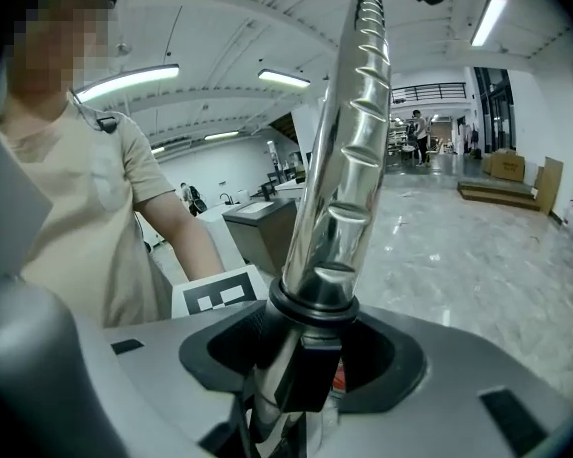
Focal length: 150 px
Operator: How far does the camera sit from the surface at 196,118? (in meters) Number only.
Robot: 3.09
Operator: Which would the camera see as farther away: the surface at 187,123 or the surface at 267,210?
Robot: surface at 187,123
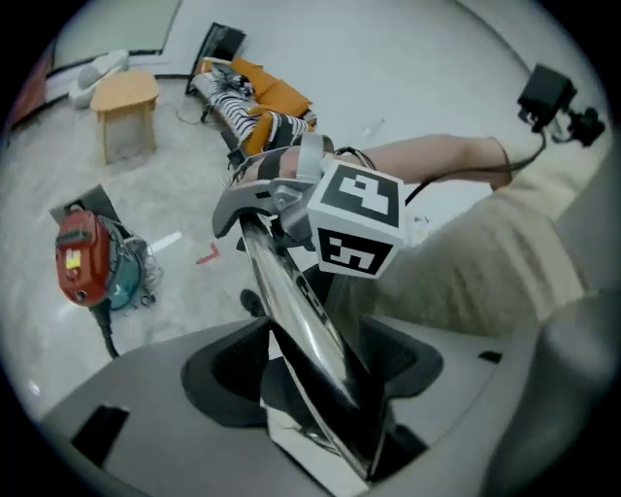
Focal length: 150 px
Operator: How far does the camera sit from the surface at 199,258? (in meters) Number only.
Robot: 0.74
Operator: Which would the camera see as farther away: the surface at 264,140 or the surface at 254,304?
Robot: surface at 264,140
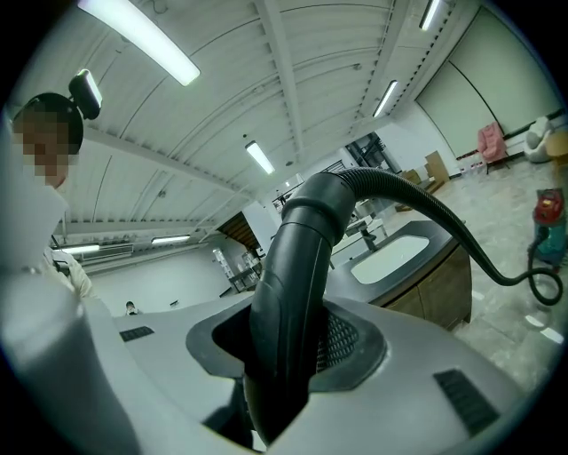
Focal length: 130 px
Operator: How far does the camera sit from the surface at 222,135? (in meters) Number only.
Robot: 1.69
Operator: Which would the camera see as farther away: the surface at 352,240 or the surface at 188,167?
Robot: surface at 188,167
